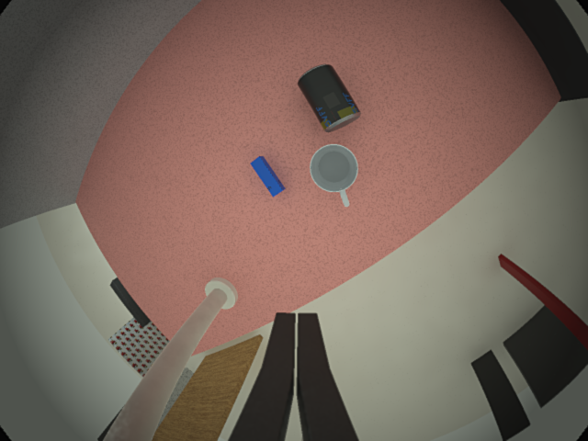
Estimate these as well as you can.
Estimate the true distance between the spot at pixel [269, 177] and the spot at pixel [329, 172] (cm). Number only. 11.5
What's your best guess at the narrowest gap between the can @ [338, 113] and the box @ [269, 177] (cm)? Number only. 12.8
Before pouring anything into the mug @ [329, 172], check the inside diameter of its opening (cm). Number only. 7.2
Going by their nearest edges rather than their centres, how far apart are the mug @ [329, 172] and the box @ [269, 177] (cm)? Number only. 7.3
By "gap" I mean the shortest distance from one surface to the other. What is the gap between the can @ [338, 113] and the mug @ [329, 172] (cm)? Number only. 3.0
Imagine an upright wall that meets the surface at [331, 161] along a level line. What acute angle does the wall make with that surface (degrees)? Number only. 90
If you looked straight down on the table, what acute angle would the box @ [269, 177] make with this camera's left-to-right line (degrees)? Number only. 55
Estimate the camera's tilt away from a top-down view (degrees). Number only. 19
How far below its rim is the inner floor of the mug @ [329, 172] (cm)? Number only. 8.6
